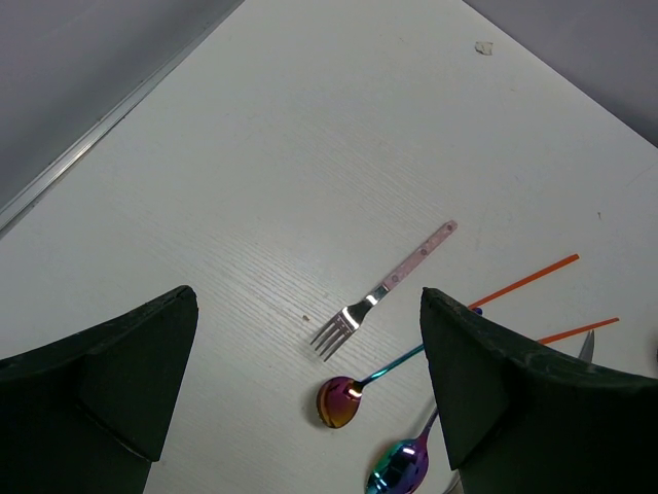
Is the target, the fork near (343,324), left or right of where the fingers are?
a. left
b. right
b

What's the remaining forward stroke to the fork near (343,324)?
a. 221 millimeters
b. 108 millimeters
b

